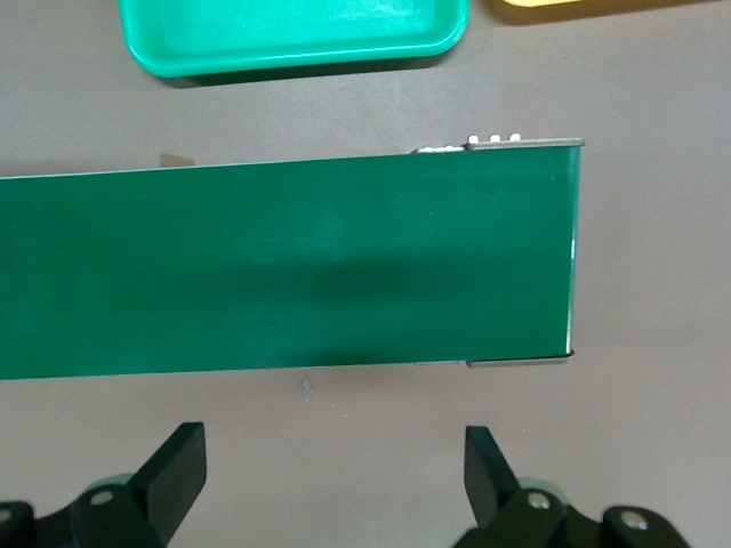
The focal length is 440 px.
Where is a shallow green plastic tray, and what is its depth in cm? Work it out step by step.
Pixel: (176, 37)
Endpoints: (126, 38), (457, 38)
Span in the image = 457 - 126 = 331 px
True span ≈ 24.4 cm
Depth = focal length · true span / span in the image = 440 · 24.4 / 331 = 32.4 cm
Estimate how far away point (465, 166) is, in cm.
29.6
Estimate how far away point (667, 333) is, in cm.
39.1
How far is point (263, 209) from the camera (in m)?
0.304
